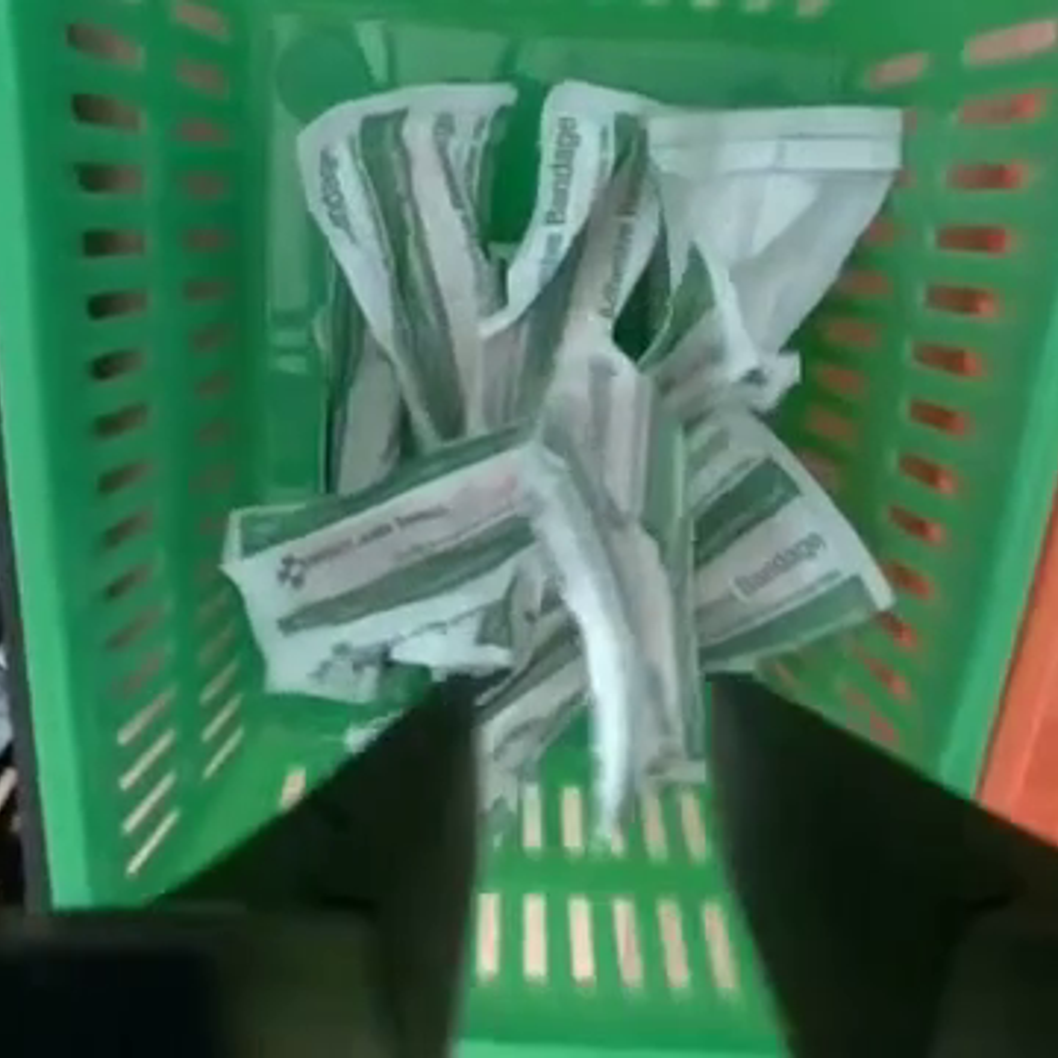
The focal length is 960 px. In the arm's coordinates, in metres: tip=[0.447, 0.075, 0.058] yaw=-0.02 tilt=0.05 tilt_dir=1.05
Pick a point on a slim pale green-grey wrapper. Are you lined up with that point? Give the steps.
Slim pale green-grey wrapper: pixel (589, 592)
Going straight down, the gripper lands at: (583, 677)
Offset right in the image: about 0.001 m
Offset up in the image: about 0.010 m
Image right, in the arm's axes = (cos(yaw), sin(yaw)) = (cos(-0.02), sin(-0.02)) = (1.000, -0.020)
Image up, in the arm's axes = (-sin(yaw), cos(yaw)) = (0.020, 1.000)
Move = offset right * image right + offset up * image up = 0.001 * (1.000, -0.020) + 0.010 * (0.020, 1.000) = (0.001, 0.010) m
Goal = tip + move = (0.447, 0.075) + (0.001, 0.010) = (0.448, 0.085) m
Length of the move = sqrt(0.001^2 + 0.010^2) = 0.010 m
Lined up (within 0.02 m)? 0.010 < 0.02, so yes
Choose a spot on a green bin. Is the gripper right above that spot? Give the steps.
Green bin: pixel (86, 442)
Going straight down, the gripper lands at: (583, 677)
Offset right in the image: about -0.058 m
Offset up in the image: about 0.030 m
Image right, in the arm's axes = (cos(yaw), sin(yaw)) = (cos(-0.02), sin(-0.02)) = (1.000, -0.020)
Image up, in the arm's axes = (-sin(yaw), cos(yaw)) = (0.020, 1.000)
Move = offset right * image right + offset up * image up = -0.058 * (1.000, -0.020) + 0.030 * (0.020, 1.000) = (-0.057, 0.031) m
Goal = tip + move = (0.447, 0.075) + (-0.057, 0.031) = (0.390, 0.106) m
Length of the move = sqrt((-0.057)^2 + 0.031^2) = 0.065 m
Lined up (within 0.02 m)? 0.065 >= 0.02, so no
